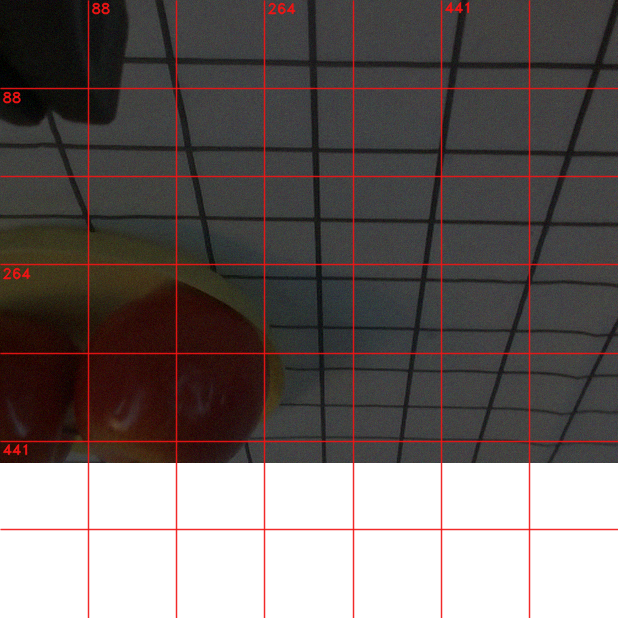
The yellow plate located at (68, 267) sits 0.34 m from the camera.
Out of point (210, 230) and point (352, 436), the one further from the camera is point (352, 436).
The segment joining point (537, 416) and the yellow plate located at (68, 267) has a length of 0.28 m.
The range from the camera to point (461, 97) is 0.26 m.
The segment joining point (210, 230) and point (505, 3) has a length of 0.15 m.
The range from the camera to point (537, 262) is 0.33 m.
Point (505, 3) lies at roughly 0.23 m from the camera.
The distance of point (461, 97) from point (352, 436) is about 0.26 m.
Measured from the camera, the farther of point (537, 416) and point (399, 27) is point (537, 416).
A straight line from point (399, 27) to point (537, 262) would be 0.14 m long.
